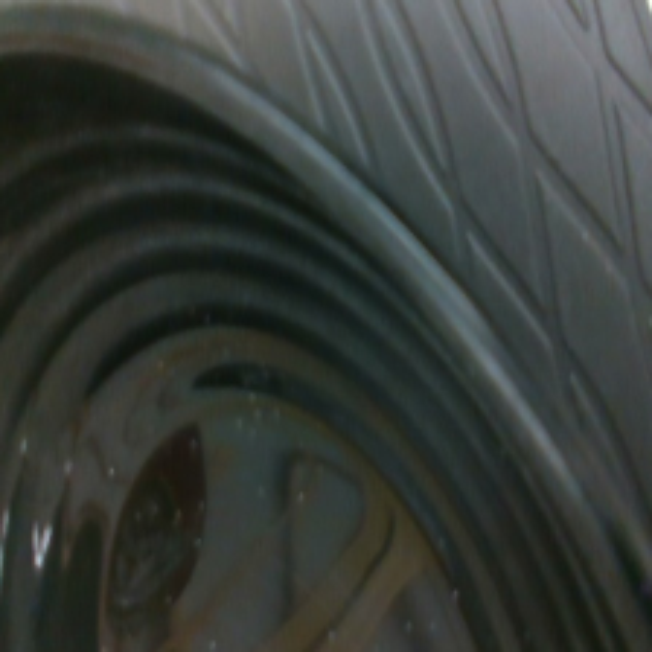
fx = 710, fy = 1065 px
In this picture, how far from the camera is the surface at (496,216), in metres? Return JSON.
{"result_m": 0.090}
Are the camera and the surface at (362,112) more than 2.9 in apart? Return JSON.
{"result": true}
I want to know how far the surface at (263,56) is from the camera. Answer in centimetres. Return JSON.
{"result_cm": 10.0}
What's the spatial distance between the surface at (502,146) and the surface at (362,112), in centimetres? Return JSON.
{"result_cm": 1.9}
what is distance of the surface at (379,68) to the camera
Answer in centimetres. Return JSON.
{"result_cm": 9.5}
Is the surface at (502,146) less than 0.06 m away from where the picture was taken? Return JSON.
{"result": false}
